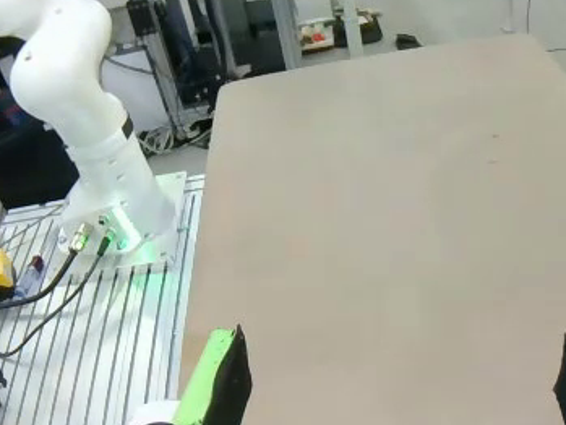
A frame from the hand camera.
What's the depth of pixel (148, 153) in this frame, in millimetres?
Roughly 2571 millimetres from the viewpoint.
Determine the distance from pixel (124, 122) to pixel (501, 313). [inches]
The distance is about 25.2 inches.
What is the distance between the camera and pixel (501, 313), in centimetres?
Depth: 57.2 centimetres.
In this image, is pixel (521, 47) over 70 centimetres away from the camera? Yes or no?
Yes.
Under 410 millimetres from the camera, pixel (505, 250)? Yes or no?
No.
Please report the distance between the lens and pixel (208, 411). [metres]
Estimated at 0.106 metres.
